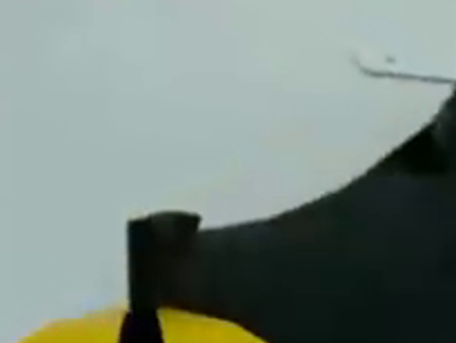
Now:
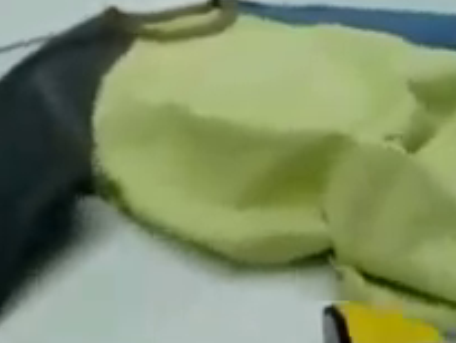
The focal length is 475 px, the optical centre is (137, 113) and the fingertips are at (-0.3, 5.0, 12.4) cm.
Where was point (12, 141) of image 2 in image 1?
[444, 181]
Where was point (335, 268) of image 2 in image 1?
out of view
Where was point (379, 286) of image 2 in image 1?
out of view
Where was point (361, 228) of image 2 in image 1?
out of view
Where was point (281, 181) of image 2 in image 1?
out of view
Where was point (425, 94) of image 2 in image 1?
out of view
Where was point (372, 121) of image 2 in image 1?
out of view
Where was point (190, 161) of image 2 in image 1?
out of view
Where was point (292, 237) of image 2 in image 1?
out of view
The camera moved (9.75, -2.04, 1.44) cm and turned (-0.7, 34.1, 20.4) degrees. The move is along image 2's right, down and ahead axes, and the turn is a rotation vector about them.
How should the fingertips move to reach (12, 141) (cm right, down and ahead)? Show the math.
In image 1: (444, 181)
Lens distortion: too large to triangulate
Estimated depth ≈ 27.8 cm
Right of the camera ≈ -7.5 cm
Down from the camera ≈ 1.7 cm
Offset = (right, down, depth) − fingertips = (-7.5, 1.7, 27.8) − (-0.3, 5.0, 12.4) = (-7.2, -3.3, 15.4) cm
Is that point where the fingertips would close? no
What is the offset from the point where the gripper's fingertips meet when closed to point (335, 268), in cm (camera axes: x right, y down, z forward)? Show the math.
In image 1: out of view, so can't triangulate
Estimated depth ≈ 19.0 cm
Right of the camera ≈ 8.8 cm
Down from the camera ≈ 6.9 cm
Offset = (right, down, depth) − fingertips = (8.8, 6.9, 19.0) − (-0.3, 5.0, 12.4) = (9.1, 1.9, 6.6) cm
Is that point where the fingertips would close? no
